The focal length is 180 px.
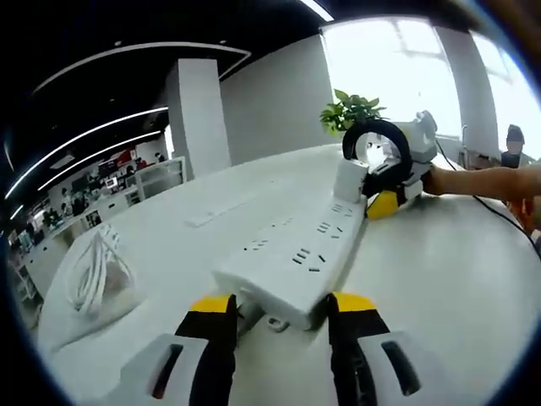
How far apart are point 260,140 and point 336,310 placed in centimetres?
312.9

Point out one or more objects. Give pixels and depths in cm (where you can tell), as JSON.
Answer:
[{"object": "charger", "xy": [349, 179], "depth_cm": 20.4}, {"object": "white desk", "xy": [439, 271]}, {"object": "white power strip", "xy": [297, 254], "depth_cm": 13.0}]

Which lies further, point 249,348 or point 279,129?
point 279,129

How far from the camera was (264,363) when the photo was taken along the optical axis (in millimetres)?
80

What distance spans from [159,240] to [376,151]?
41.87 inches

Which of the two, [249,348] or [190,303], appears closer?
[249,348]

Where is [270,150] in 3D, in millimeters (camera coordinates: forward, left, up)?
(2876, 152, 1060)

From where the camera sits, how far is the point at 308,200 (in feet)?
1.03

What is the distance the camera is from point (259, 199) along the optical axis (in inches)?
14.06

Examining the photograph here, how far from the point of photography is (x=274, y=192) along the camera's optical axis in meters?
0.39

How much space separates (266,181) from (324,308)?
418 mm

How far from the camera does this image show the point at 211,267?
176mm

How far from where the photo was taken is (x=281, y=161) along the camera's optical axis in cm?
84.6

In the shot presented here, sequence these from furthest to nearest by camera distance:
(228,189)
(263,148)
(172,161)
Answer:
(263,148) > (172,161) > (228,189)

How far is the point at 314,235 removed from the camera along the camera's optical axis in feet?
0.49

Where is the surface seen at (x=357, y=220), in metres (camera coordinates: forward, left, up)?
(0.183, -0.086, -0.008)

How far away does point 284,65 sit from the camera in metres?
2.04

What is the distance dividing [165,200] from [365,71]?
2510mm
